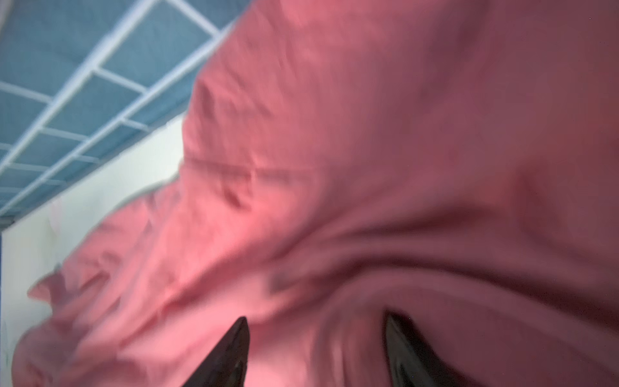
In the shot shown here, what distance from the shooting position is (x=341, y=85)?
115mm

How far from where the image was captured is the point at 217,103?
16.0 centimetres

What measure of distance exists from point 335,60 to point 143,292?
0.199m

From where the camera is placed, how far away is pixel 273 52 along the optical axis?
13.5 cm

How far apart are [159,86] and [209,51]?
6.5 centimetres

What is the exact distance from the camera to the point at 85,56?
153 mm

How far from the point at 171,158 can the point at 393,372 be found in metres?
0.214

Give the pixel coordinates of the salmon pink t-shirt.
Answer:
(368, 168)

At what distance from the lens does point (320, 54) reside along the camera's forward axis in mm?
118

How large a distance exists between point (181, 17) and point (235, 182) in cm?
10.4

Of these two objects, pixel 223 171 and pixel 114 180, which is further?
pixel 114 180

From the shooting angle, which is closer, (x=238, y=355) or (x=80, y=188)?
(x=238, y=355)

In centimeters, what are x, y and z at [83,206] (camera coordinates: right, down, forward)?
(-28.6, 0.8, 27.0)

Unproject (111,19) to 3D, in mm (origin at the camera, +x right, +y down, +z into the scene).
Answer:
(-123, -103, 133)

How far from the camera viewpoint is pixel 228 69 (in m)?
0.157

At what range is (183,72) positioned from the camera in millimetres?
177

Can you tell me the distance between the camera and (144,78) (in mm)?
179
